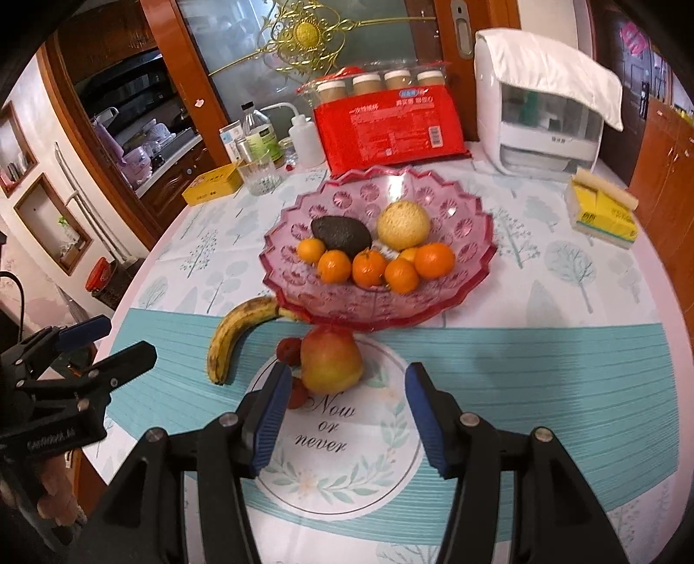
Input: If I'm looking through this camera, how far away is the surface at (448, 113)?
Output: About 39.3 cm
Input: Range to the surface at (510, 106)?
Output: About 29.0 cm
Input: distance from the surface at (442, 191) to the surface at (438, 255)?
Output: About 12.5 cm
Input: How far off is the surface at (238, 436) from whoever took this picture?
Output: About 7.3 cm
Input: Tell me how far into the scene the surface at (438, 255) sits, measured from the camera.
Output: About 26.1 cm
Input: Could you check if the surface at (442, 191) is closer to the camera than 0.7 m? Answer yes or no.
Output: Yes
